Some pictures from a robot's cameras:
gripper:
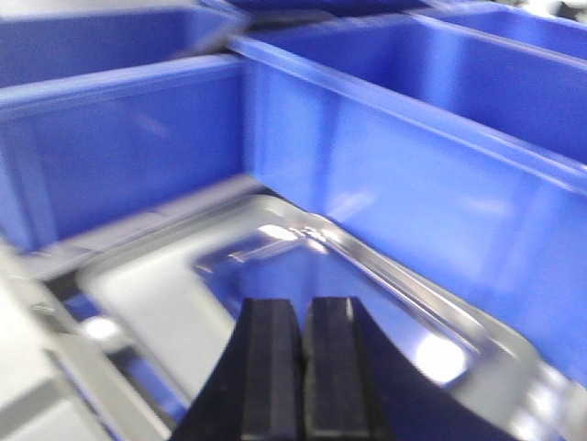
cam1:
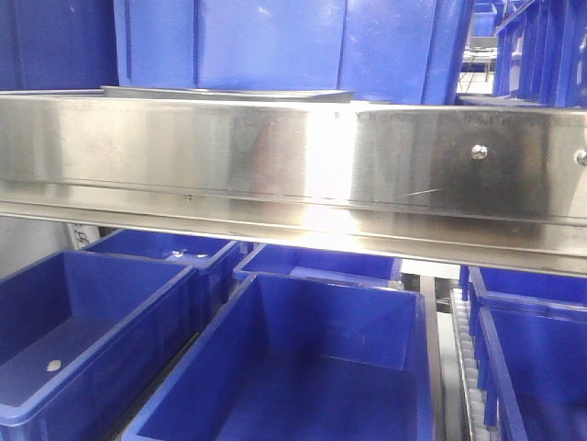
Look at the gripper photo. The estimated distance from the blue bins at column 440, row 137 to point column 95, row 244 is 14.1 inches.
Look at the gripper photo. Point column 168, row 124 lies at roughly 20.4 inches from the camera.
